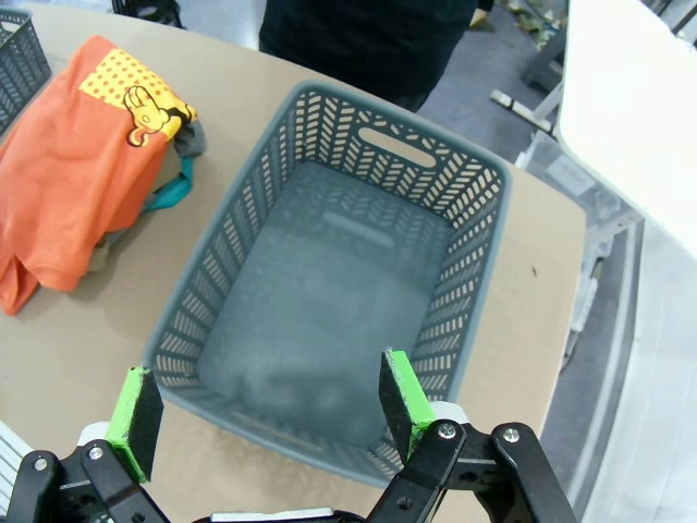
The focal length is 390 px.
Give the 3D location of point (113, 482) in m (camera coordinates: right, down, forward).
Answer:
(-0.054, 0.049, 0.070)

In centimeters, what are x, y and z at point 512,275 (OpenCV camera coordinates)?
(19.4, 0.6, 44.4)

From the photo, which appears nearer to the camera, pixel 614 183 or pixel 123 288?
pixel 123 288

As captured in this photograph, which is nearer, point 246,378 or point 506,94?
point 246,378

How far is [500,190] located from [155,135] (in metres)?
0.326

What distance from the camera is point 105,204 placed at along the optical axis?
311mm

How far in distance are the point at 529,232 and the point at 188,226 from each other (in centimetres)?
40.9

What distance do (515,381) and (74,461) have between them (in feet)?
1.393

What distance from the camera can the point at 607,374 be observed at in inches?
53.28

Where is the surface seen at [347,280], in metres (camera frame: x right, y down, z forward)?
(-0.001, 0.011, 0.409)

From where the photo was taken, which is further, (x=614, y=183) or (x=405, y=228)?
(x=614, y=183)

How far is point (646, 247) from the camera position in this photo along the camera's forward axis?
4.920 ft

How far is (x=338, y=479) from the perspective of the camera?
355mm

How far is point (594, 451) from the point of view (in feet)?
4.044

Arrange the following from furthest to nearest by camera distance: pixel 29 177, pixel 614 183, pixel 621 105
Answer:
pixel 621 105 → pixel 614 183 → pixel 29 177

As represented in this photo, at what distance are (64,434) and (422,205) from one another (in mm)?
476

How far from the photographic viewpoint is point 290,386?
14.45 inches

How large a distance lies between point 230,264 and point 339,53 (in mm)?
402

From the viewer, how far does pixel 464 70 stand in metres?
1.739

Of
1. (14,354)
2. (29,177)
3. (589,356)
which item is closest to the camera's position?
(29,177)

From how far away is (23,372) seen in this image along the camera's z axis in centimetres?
32.5

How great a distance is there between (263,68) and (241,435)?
45.9cm

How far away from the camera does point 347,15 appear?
1.580 ft
